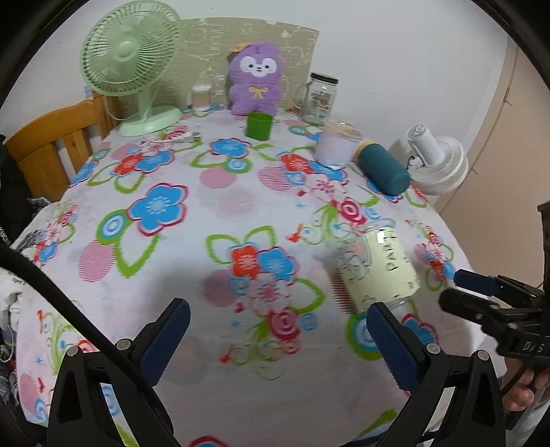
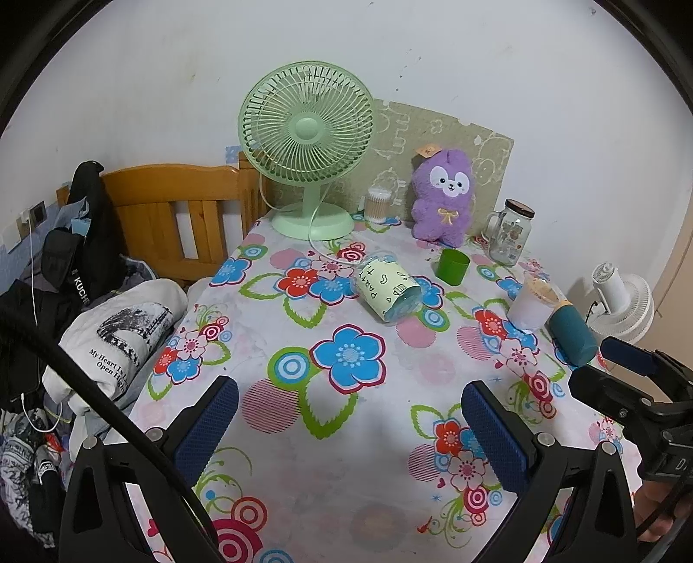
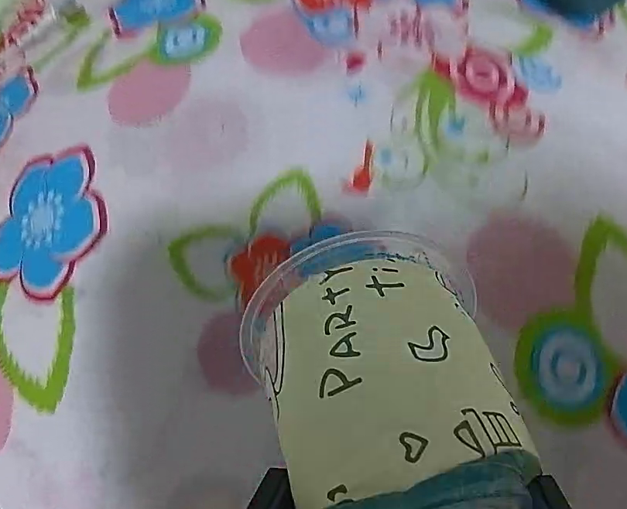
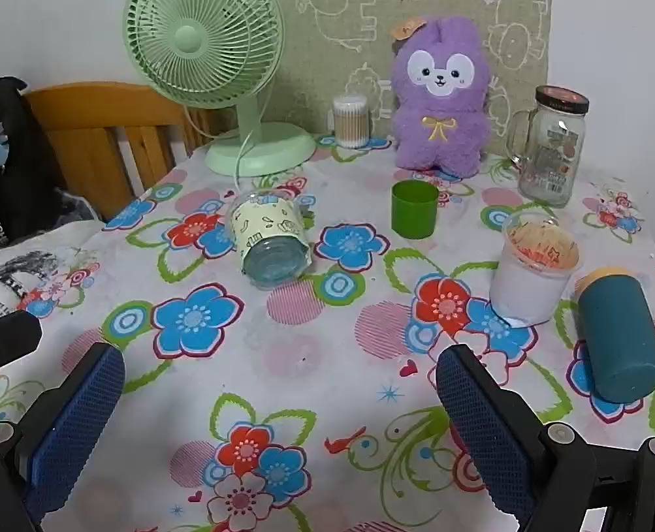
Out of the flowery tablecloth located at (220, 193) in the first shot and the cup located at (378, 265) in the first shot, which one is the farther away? The flowery tablecloth.
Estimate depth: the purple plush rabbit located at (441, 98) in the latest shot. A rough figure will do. 474 millimetres.
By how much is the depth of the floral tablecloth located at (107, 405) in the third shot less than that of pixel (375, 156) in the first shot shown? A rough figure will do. 130 millimetres.
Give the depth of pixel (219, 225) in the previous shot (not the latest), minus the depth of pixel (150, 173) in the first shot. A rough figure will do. -51 millimetres.
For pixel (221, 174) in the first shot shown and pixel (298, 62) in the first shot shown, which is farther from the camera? Pixel (298, 62) in the first shot shown.
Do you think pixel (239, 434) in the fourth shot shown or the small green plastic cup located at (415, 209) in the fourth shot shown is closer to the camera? Pixel (239, 434) in the fourth shot shown.
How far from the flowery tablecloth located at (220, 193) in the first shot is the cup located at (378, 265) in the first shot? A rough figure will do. 208 millimetres.
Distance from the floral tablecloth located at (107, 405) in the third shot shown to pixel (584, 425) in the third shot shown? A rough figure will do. 218 millimetres.
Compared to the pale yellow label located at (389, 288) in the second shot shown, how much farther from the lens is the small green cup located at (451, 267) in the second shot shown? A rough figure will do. 104 millimetres.
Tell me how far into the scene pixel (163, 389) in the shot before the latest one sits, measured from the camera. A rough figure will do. 199 millimetres.
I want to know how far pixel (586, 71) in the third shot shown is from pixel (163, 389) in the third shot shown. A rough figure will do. 301 millimetres.
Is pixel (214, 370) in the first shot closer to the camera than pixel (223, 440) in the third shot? Yes.
